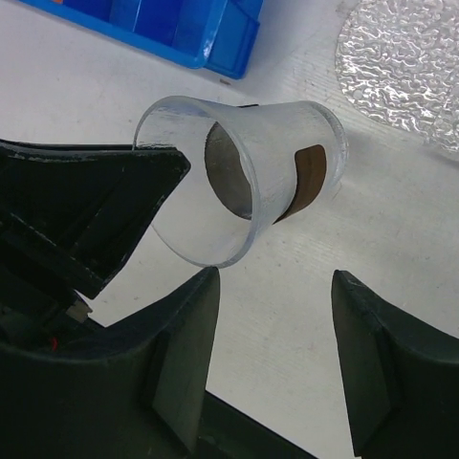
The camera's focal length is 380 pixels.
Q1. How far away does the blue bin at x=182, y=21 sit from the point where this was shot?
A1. about 14.6 inches

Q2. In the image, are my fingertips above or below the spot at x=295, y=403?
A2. above

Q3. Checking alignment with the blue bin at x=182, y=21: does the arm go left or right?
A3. left

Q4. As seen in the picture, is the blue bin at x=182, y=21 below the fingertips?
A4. no

